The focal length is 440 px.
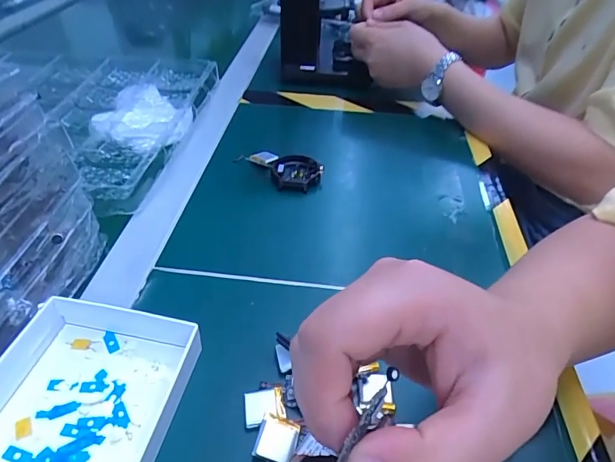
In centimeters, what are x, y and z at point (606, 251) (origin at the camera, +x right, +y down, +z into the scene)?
(18.2, 1.2, 26.8)

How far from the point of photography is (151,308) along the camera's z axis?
1.029 feet

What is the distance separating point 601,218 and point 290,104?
0.388m

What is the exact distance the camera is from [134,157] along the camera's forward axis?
43.1 cm

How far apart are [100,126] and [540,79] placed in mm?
547

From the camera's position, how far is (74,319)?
0.960 feet

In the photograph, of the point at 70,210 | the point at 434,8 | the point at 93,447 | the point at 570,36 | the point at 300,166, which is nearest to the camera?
the point at 93,447

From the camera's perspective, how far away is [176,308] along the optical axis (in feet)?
1.029

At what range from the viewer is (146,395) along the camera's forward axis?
25.9 centimetres

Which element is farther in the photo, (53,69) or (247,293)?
(53,69)

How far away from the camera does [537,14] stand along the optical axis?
0.607 meters

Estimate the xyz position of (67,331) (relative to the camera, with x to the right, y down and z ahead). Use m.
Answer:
(-0.157, 0.066, 0.288)

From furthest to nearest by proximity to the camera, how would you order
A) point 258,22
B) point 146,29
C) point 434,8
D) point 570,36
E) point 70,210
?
point 146,29
point 258,22
point 434,8
point 570,36
point 70,210

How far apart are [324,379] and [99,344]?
0.205 metres

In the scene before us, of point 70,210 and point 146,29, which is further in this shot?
point 146,29

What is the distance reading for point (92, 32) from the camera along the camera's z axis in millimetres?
1322

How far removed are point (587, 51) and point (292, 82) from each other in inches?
13.96

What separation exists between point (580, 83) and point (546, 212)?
0.585 ft

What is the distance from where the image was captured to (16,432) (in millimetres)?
240

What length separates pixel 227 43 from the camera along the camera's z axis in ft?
3.358

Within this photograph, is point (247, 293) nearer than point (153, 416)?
No

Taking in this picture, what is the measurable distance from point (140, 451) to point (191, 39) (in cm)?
107.1

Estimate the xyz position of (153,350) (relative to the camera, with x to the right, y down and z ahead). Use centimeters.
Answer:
(-9.9, 7.7, 28.3)
